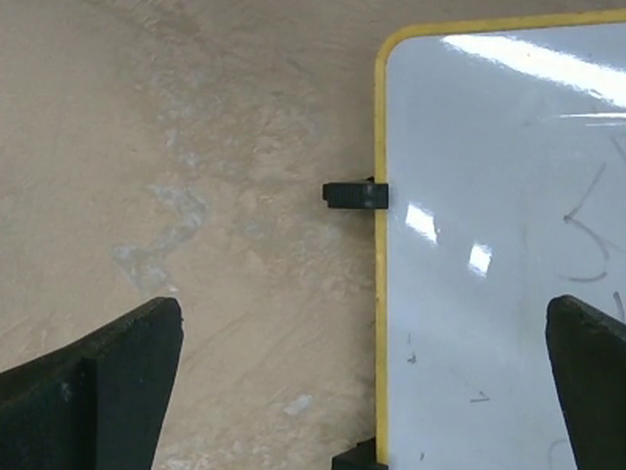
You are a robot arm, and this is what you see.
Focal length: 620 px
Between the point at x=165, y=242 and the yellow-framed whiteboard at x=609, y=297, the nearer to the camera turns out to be the yellow-framed whiteboard at x=609, y=297.
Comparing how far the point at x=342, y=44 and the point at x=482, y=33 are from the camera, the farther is the point at x=342, y=44.
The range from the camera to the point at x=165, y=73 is 13 in.
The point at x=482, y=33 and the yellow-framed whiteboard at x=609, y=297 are 6 in apart.
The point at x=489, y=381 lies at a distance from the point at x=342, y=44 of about 8 in.
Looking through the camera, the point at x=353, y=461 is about 13 in away.
